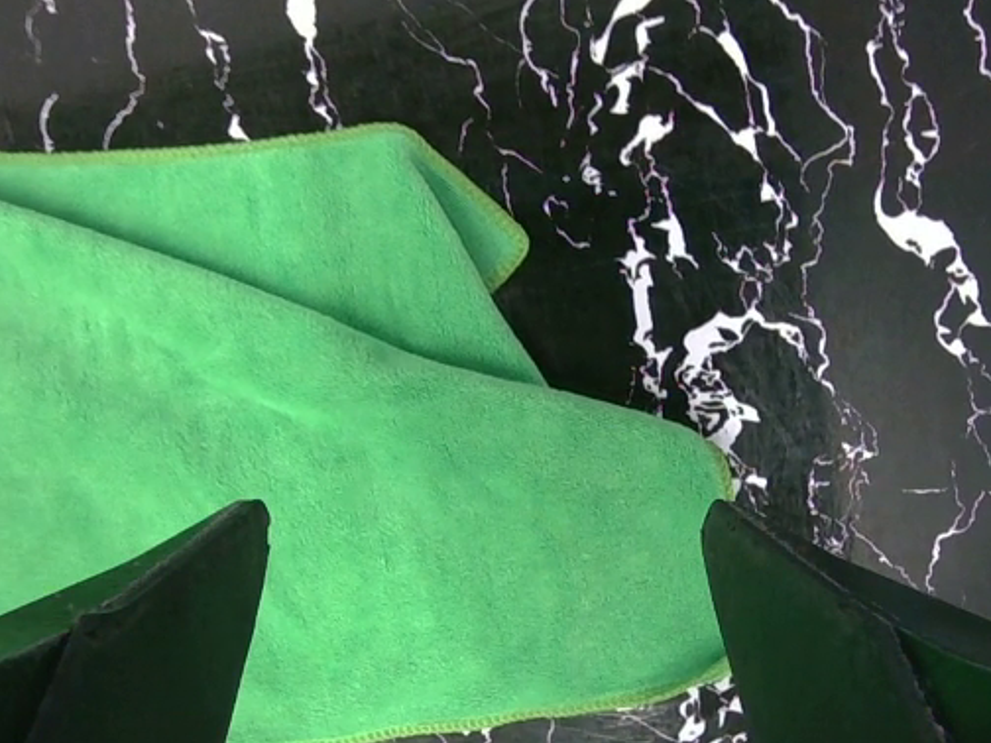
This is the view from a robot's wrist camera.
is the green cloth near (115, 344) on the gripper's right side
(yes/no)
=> No.
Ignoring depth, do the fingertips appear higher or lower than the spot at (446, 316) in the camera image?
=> Lower.
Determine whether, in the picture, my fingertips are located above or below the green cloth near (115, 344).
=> Below.
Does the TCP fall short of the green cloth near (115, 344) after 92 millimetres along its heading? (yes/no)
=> Yes.
